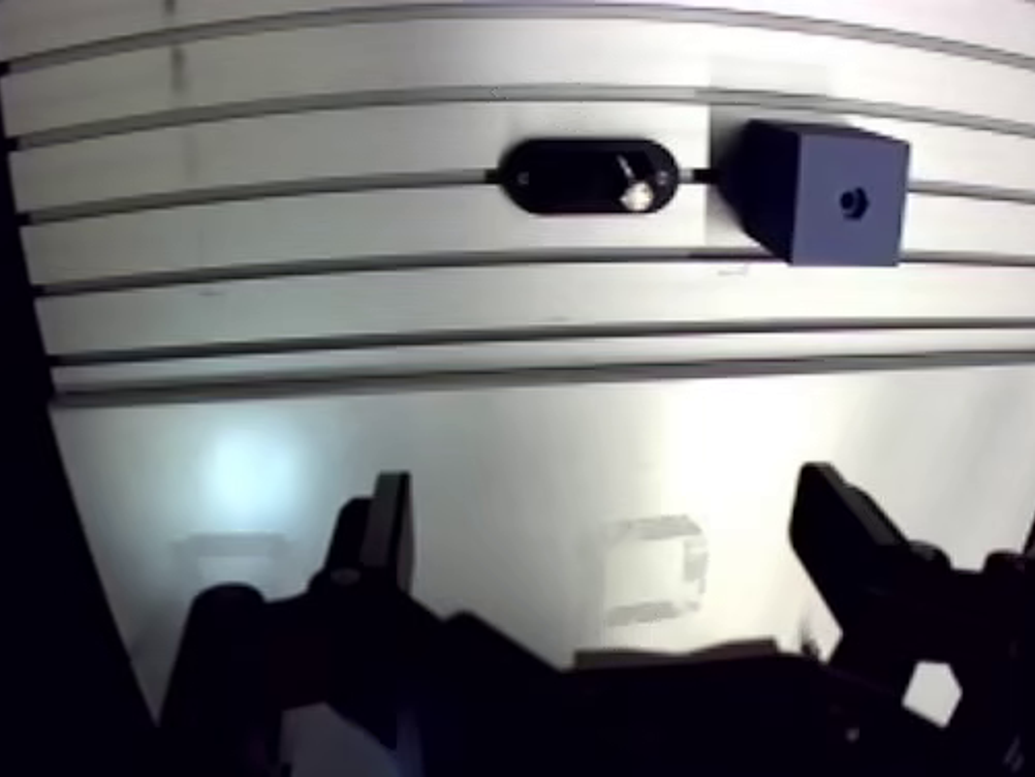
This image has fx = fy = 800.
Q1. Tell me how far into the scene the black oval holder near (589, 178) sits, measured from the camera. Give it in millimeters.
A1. 440 mm

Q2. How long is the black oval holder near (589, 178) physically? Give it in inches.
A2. 4.4 in

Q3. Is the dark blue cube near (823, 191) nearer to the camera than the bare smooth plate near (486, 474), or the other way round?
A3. the dark blue cube

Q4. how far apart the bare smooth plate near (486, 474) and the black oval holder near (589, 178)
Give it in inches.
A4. 8.1 in

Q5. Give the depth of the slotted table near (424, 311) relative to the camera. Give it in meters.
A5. 0.488 m

